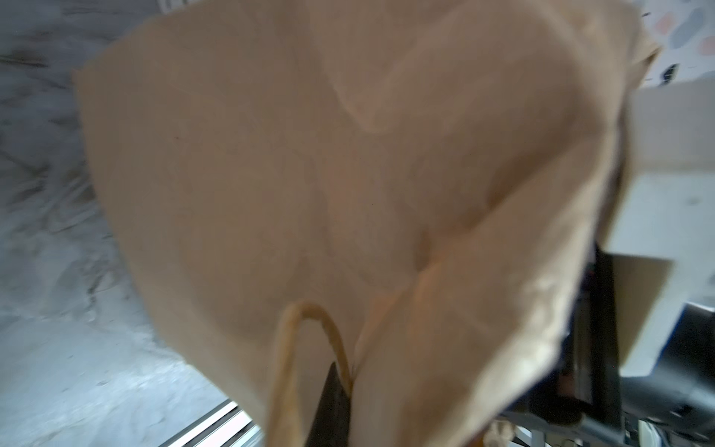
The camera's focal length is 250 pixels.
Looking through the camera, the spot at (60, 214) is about 19.9 cm away.
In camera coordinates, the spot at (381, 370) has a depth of 6.0 cm.
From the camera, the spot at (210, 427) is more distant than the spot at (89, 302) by 7.5 cm.
